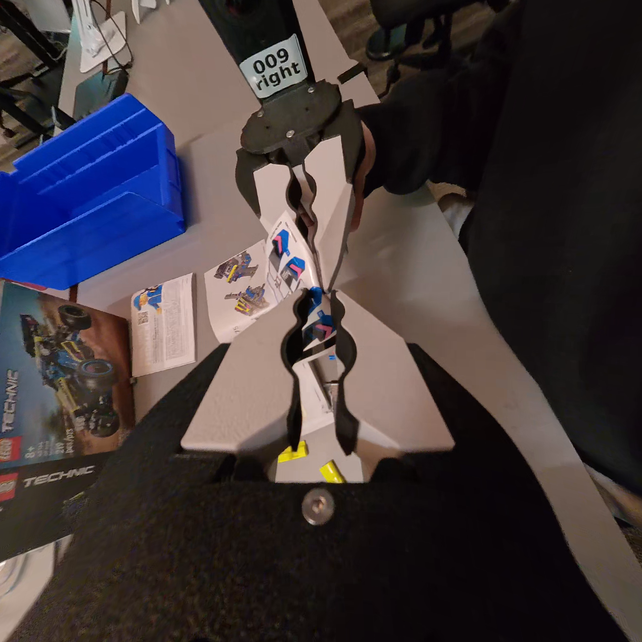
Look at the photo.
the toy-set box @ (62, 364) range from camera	0.302 m
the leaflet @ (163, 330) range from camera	0.384 m
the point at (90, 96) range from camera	0.725 m
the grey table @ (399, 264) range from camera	0.320 m
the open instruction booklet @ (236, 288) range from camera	0.365 m
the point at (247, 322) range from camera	0.343 m
